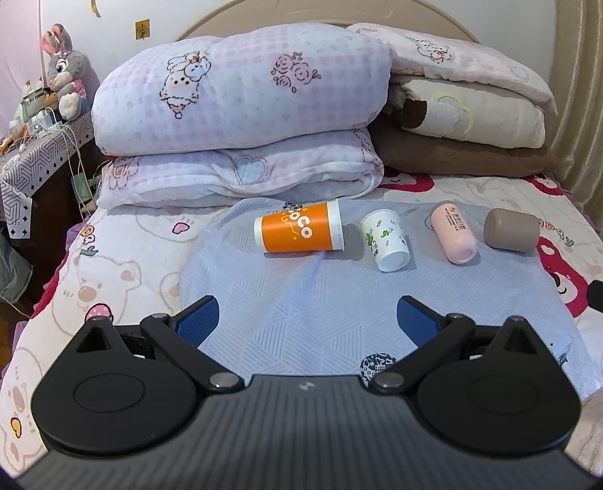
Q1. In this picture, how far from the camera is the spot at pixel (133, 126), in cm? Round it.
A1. 44 centimeters.

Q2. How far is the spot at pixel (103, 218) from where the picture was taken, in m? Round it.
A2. 0.55 meters.

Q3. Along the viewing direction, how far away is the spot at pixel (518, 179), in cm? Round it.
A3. 66 centimeters.

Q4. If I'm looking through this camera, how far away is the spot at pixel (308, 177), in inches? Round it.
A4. 22 inches.

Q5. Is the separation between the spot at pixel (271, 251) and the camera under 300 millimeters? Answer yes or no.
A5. No.

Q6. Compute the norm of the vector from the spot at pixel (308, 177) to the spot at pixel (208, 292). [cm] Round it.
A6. 29 centimeters.

